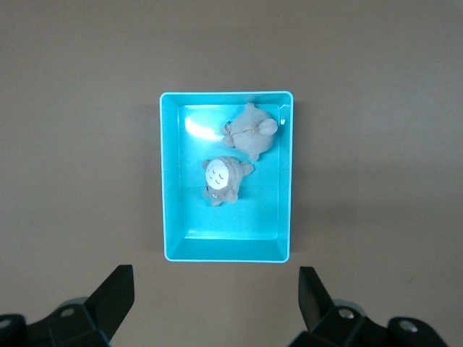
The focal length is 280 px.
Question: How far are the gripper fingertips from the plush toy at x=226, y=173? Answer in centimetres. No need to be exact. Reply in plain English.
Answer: Distance from the fingertips to the plush toy at x=226, y=173: 39 centimeters.

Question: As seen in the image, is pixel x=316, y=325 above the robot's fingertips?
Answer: No.

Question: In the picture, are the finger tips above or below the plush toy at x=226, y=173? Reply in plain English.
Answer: In the picture, the finger tips are below the plush toy at x=226, y=173.

